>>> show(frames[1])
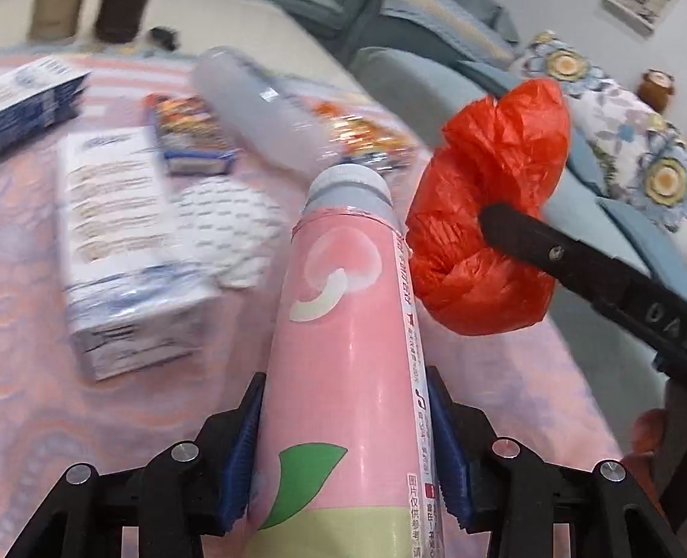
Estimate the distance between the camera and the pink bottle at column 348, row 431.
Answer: 7.9 cm
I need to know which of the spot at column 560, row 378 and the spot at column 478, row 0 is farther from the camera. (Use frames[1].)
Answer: The spot at column 478, row 0
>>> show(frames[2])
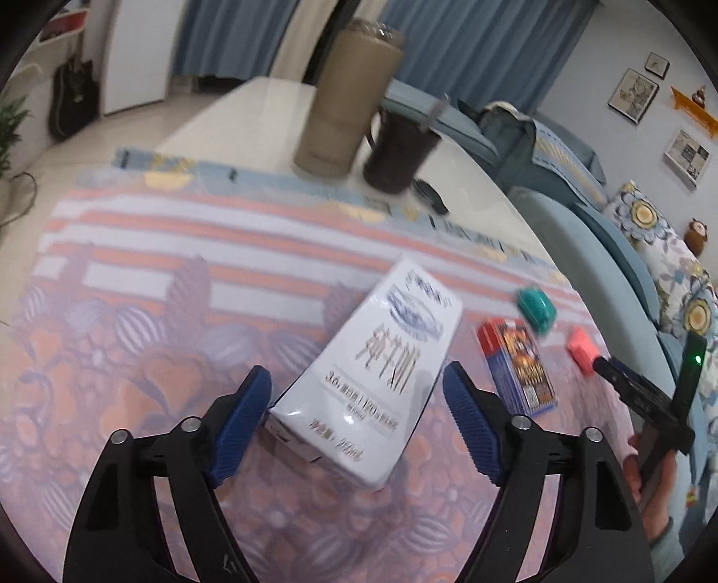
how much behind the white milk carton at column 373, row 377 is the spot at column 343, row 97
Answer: 9.4 cm
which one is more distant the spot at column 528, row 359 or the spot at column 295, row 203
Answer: The spot at column 295, row 203
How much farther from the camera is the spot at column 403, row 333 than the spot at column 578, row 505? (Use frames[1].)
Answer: 4.7 cm
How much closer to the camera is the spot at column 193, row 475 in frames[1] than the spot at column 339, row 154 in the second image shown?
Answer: 19.4 cm
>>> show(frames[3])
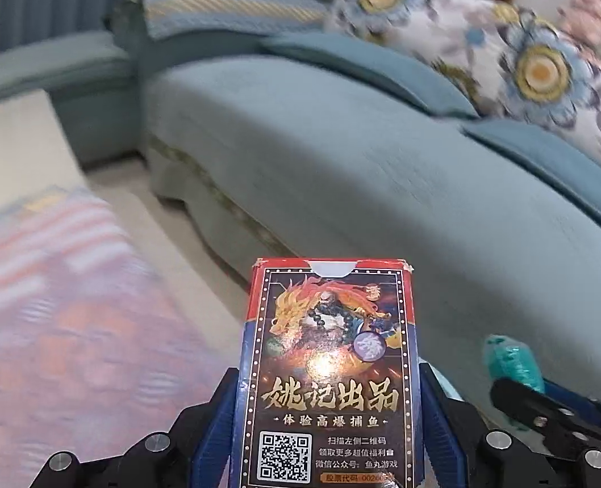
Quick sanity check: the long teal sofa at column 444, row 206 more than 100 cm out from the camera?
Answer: No
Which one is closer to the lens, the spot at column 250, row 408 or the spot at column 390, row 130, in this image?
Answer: The spot at column 250, row 408
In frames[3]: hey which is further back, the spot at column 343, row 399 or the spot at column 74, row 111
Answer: The spot at column 74, row 111
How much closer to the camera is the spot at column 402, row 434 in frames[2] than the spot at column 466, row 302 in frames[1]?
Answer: 3.4 cm
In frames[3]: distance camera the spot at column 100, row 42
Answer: 103.8 cm
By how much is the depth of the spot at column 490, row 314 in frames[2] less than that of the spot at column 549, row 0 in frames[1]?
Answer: 99.0 cm
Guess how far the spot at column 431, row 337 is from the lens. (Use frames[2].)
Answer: 14.6 cm
